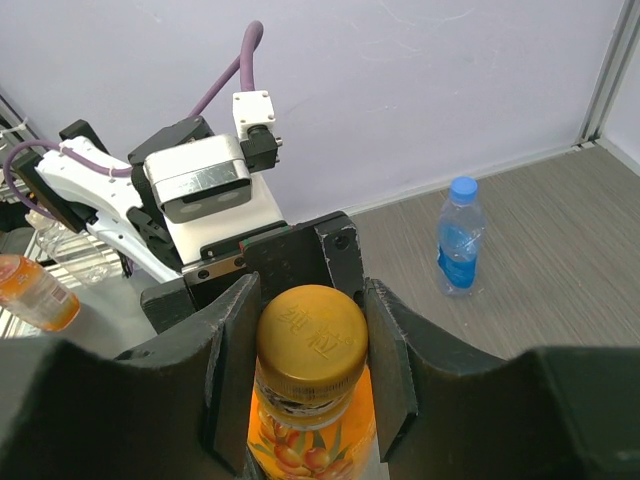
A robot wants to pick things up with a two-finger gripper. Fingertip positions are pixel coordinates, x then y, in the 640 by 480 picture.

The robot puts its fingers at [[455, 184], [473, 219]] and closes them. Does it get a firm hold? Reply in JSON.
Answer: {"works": true}

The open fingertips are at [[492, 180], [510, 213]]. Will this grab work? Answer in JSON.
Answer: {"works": false, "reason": "misses"}

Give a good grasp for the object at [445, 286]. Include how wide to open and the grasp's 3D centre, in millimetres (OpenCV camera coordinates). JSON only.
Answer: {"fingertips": [[429, 203], [495, 207]], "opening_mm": 80, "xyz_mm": [178, -43, 494]}

